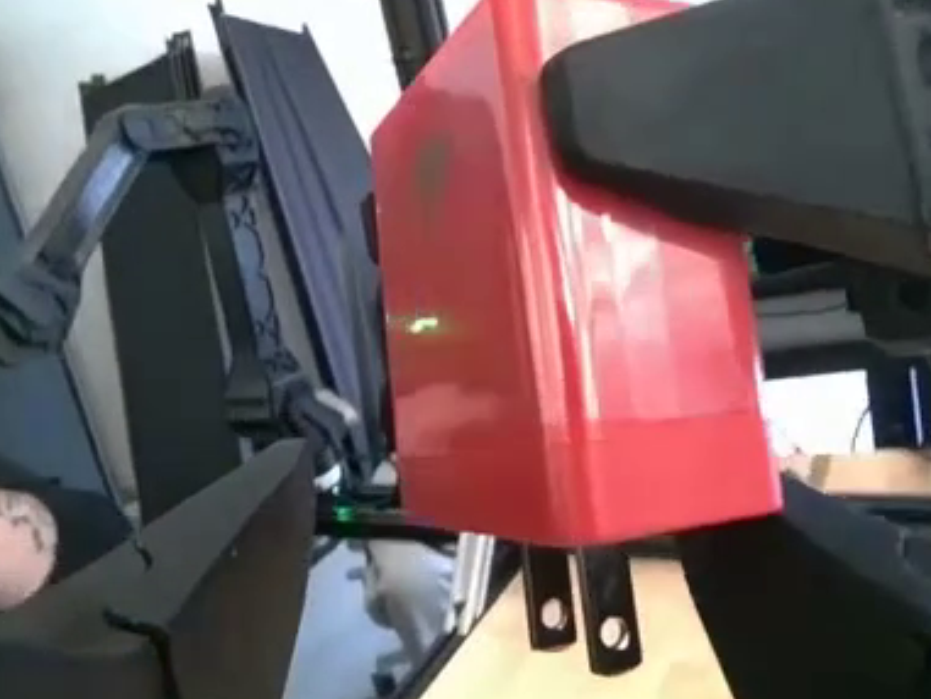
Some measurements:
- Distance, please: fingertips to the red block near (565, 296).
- approximately 3.7 cm
